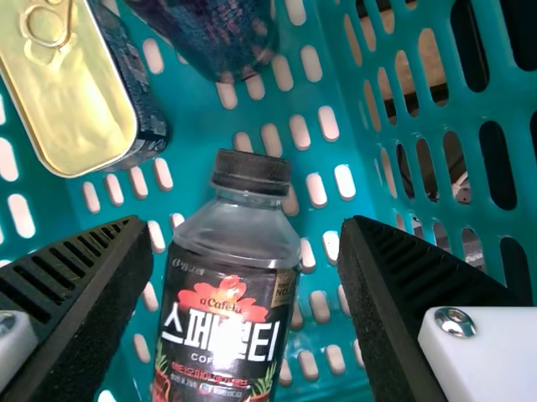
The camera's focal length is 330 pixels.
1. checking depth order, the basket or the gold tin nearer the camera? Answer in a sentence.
That would be the gold tin.
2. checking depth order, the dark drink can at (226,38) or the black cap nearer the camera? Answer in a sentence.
That would be the dark drink can.
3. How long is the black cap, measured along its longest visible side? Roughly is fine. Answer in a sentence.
It's about 4 centimeters long.
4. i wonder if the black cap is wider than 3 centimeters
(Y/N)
N
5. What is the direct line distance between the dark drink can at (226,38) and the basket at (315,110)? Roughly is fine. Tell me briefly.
8 centimeters or so.
